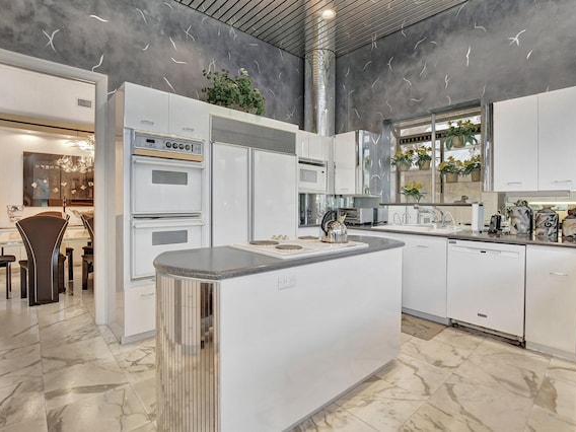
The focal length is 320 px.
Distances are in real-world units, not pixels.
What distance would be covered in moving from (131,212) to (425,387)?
2.53 metres

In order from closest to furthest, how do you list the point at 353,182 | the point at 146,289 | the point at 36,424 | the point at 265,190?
the point at 36,424, the point at 146,289, the point at 265,190, the point at 353,182

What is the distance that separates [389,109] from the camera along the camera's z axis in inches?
175

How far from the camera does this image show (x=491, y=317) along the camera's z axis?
2931 millimetres

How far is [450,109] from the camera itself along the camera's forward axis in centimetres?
401

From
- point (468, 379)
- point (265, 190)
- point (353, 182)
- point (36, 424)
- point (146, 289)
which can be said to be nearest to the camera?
point (36, 424)

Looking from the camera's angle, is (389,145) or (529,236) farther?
(389,145)

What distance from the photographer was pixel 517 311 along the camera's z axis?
2.78 metres

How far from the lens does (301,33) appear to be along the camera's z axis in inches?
169

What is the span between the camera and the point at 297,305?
5.46ft

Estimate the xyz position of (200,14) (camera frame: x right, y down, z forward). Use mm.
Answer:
(-1029, -2350, 3744)

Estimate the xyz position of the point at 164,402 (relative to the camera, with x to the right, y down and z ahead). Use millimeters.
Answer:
(-592, 891, 1528)

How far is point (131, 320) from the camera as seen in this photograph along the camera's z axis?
270 centimetres

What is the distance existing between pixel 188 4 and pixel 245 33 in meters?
0.88

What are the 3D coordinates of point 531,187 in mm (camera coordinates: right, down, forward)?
(2193, -261, 3028)

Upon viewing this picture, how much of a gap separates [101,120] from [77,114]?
3.05m

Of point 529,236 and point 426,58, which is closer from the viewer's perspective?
point 529,236

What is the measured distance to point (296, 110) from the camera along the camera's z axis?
4968mm

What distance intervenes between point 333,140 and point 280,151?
1140 mm

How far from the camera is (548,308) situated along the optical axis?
2.65m

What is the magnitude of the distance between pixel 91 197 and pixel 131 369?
5359 millimetres

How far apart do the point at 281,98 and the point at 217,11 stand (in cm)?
140

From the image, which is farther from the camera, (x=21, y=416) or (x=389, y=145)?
(x=389, y=145)
